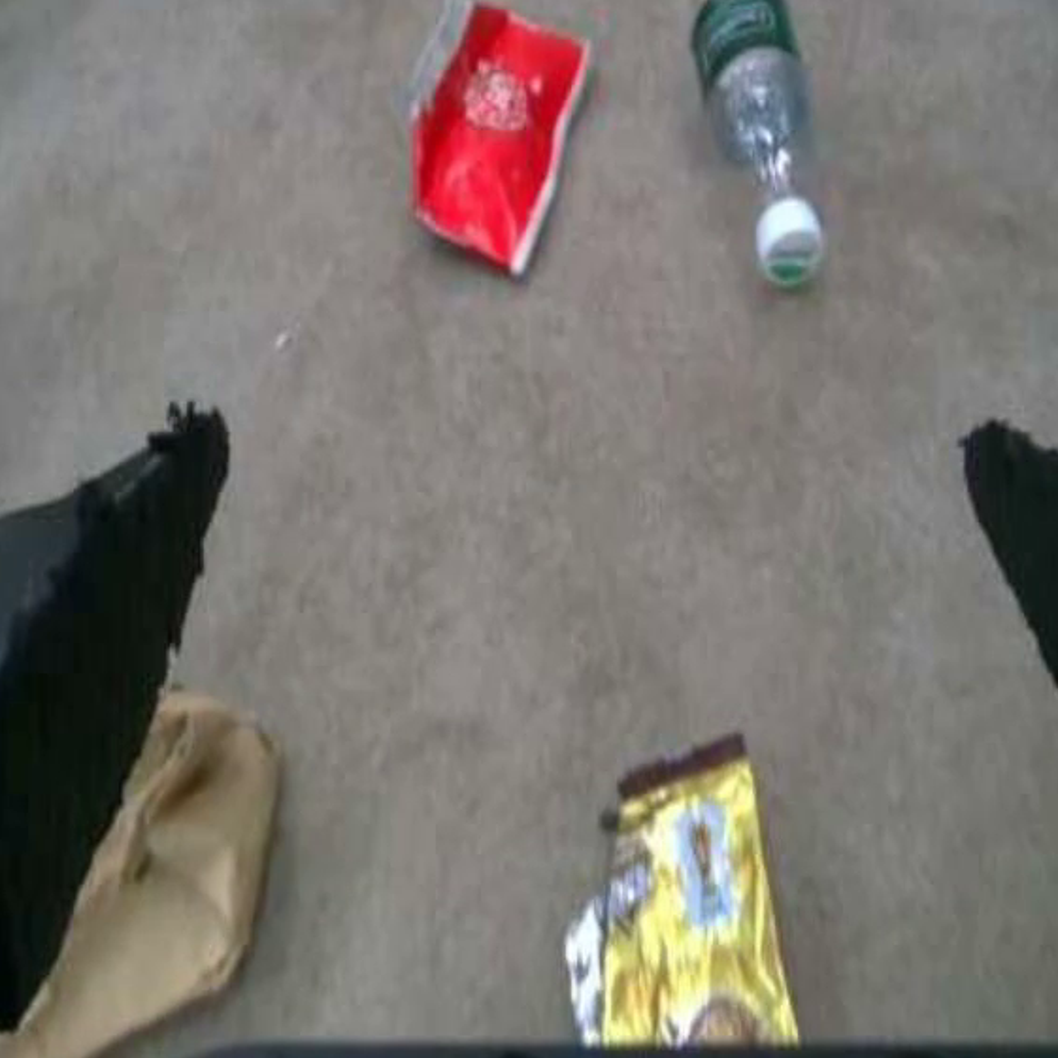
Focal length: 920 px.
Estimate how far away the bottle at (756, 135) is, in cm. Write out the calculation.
Physical size ≈ 4.7 cm
Edge pixels: (722, 143), (808, 123)
Apparent size = sqrt((808 - 722)^2 + (143 - 123)^2) = 88 px
Distance = focal length * physical size / apparent size = 920 * 4.7 / 88 = 49.1 cm
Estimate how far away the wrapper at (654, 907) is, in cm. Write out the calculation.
Physical size ≈ 7.0 cm
Edge pixels: (571, 922), (770, 888)
Apparent size = sqrt((770 - 571)^2 + (922 - 888)^2) = 202 px
Distance = focal length * physical size / apparent size = 920 * 7.0 / 202 = 31.9 cm
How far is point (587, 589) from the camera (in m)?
0.415
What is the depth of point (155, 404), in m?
0.536
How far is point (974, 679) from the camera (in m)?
0.360
